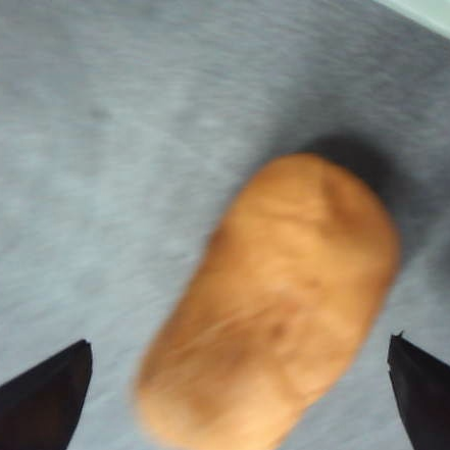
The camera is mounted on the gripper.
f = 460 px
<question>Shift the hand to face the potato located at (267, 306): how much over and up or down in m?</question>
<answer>right by 0.006; up by 0.015</answer>
